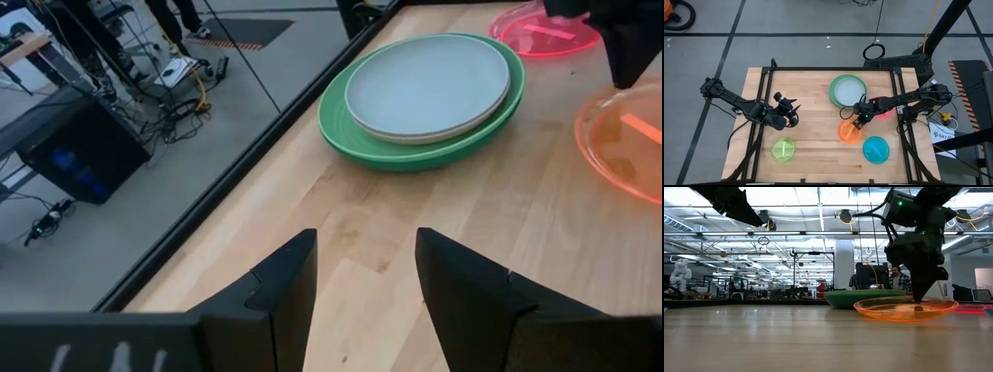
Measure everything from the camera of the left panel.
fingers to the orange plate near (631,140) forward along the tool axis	24.2 cm
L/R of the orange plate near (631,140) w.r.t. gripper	Right
